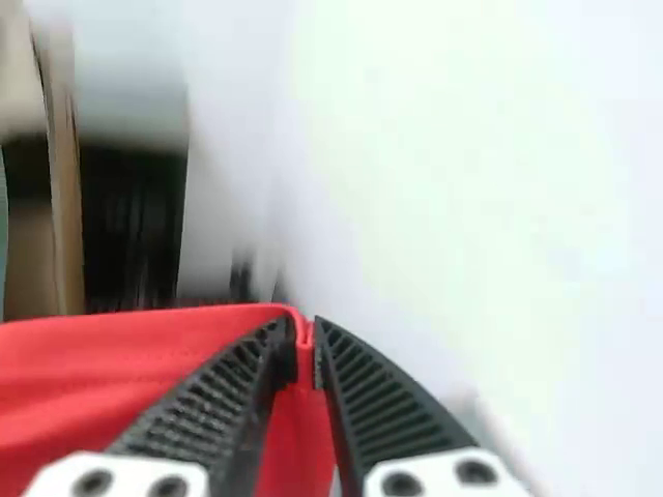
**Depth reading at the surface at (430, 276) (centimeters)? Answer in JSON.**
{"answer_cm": 70.2}

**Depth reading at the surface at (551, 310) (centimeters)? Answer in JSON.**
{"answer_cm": 51.6}

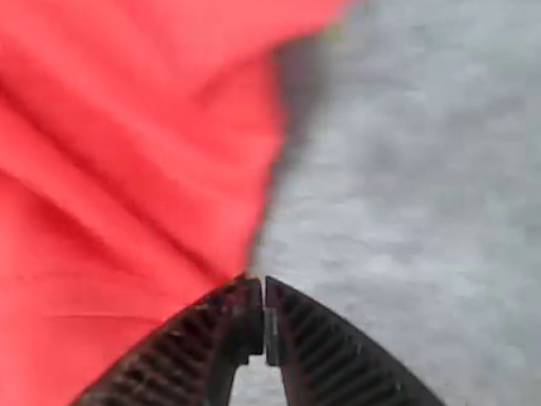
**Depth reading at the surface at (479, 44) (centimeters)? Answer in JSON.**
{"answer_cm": 12.7}

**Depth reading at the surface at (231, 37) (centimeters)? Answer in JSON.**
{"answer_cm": 12.8}

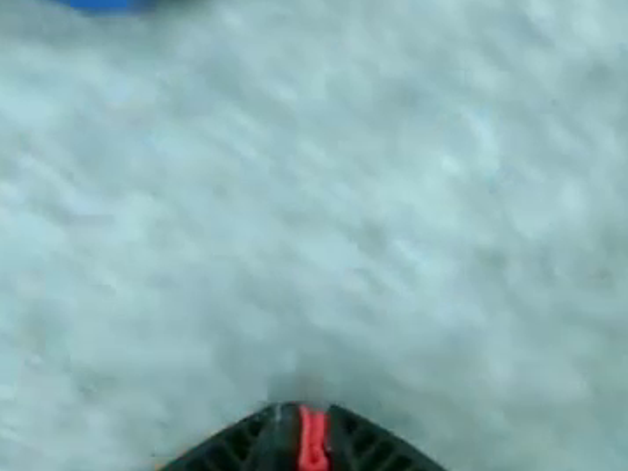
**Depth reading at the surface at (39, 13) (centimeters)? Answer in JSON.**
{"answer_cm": 10.5}

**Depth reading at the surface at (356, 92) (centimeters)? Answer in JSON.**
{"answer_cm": 11.0}

